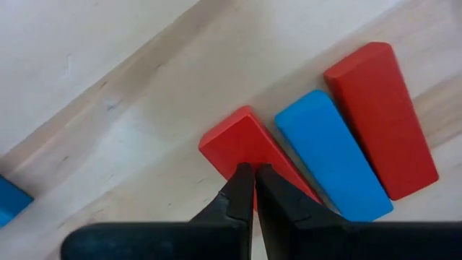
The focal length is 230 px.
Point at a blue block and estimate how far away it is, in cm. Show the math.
Position in the image: (310, 123)
Edges: (314, 176), (358, 146)
Size in the image = sqrt((358 - 314)**2 + (176 - 146)**2) = 53 px
Real size ~ 2.3 cm
Depth = focal length * real size / size in the image = 230 * 2.3 / 53 = 10.0 cm
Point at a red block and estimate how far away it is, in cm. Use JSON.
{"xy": [364, 80], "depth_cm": 9.3}
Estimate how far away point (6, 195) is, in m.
0.120
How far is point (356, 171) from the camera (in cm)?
10.7
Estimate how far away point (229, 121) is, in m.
0.105
